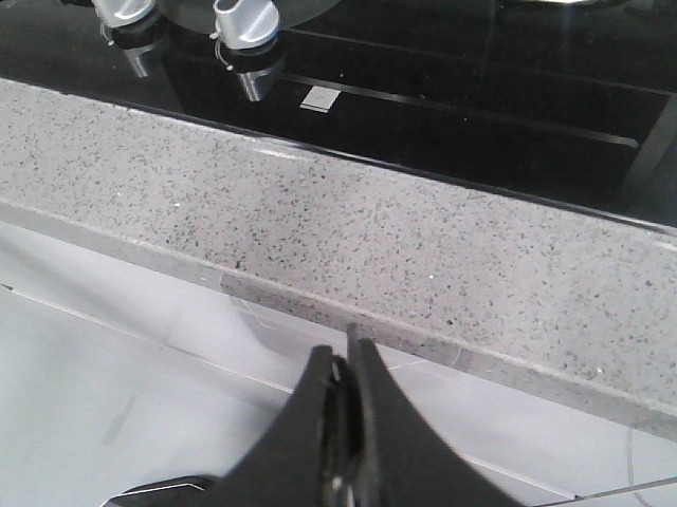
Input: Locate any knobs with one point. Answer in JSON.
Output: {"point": [242, 22]}
